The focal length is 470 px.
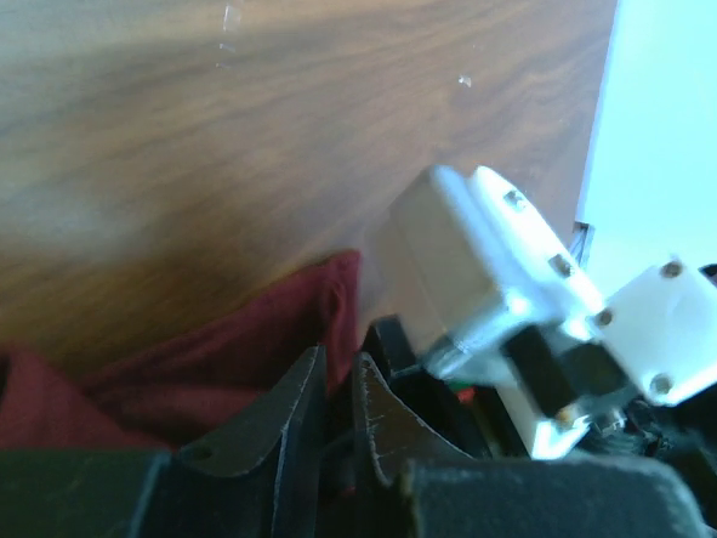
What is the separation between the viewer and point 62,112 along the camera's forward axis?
110 mm

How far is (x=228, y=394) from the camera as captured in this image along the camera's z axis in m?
0.165

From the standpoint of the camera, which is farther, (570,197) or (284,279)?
(570,197)

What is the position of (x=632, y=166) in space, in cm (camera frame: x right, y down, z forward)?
(36.4, -13.5, 62.2)

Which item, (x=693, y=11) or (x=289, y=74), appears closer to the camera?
(x=289, y=74)

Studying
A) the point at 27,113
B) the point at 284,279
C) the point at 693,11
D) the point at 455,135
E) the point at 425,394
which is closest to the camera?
the point at 27,113

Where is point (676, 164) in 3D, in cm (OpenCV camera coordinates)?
(40.2, -13.2, 59.0)

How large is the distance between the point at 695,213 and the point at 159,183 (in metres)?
0.679

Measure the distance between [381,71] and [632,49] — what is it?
20.38 inches

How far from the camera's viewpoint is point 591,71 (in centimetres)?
48.1

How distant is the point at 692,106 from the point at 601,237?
0.204 meters

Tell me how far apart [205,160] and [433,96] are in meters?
0.141

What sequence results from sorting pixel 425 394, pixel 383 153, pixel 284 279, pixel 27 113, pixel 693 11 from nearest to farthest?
pixel 27 113
pixel 425 394
pixel 284 279
pixel 383 153
pixel 693 11

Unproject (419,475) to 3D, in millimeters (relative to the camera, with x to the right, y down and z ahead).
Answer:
(4, 14, 32)

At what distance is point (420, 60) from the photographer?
22.4cm

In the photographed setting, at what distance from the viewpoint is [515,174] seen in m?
0.376

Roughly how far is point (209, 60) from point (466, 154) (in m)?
0.191

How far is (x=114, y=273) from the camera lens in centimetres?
13.1

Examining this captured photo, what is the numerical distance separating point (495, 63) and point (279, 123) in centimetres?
18.6

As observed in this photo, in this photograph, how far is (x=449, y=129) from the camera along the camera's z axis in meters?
0.266

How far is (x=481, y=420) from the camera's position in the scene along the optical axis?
14.4 centimetres

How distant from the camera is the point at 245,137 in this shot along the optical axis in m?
0.154

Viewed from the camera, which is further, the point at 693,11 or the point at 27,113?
the point at 693,11
